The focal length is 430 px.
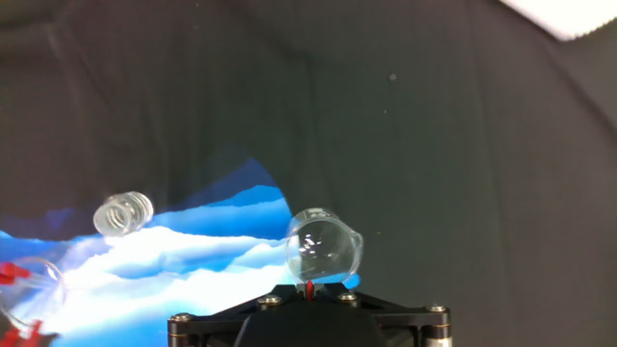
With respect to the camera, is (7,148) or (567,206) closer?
(7,148)

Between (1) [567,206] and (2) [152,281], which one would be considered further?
(1) [567,206]

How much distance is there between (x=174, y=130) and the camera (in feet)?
1.739

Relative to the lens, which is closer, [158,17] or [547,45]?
[158,17]

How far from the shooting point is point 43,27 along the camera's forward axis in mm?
506

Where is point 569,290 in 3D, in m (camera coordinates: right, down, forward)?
(0.348, 0.150, 0.591)

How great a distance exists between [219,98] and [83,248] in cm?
24.6

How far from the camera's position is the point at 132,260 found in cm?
54.0

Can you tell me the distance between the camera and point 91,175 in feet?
1.728

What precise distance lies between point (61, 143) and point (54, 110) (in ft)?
0.128

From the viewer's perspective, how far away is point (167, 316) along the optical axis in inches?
21.63

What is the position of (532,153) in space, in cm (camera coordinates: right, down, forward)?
(28.8, -3.4, 57.1)

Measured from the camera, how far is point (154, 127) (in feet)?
1.731

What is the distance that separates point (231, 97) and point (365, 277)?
11.20 inches

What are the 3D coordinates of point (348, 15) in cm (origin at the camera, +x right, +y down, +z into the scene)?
(4.5, -20.1, 53.7)

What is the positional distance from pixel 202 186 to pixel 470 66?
37.0cm

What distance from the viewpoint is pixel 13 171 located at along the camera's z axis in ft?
1.702

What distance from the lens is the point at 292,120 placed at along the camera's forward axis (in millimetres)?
542

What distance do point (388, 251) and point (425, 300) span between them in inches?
3.28

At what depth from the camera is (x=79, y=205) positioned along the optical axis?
0.529 metres

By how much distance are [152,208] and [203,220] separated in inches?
2.48
